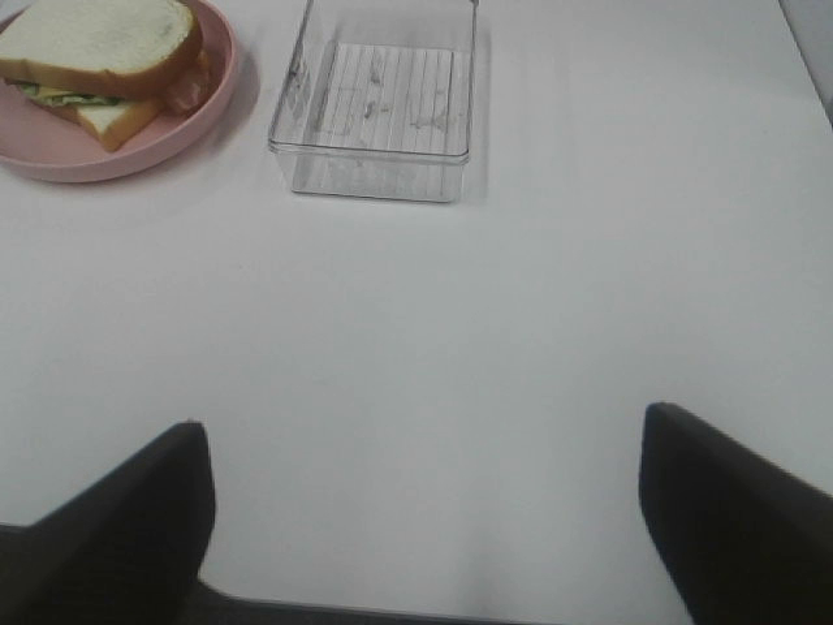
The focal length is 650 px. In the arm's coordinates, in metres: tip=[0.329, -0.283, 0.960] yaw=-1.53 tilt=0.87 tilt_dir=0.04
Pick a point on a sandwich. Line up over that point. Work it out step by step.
Sandwich: at (106, 64)
Spot straight below the gripper: (404, 576)
Gap right in the picture ~ -0.206 m
Gap up in the picture ~ 0.322 m
Picture right, in the arm's axes = (cos(yaw), sin(yaw)) = (cos(-1.53), sin(-1.53)) = (0.041, -0.999)
Picture up, in the arm's axes = (-sin(yaw), cos(yaw)) = (0.999, 0.041)
Move = gap right * picture right + gap up * picture up = -0.206 * (0.041, -0.999) + 0.322 * (0.999, 0.041) = (0.313, 0.219) m
Goal = tip + move = (0.329, -0.283) + (0.313, 0.219) = (0.642, -0.064) m
Distance to move = sqrt(0.313**2 + 0.219**2) = 0.382 m
Lined up before moving (within 0.02 m)? 0.382 >= 0.02, so no
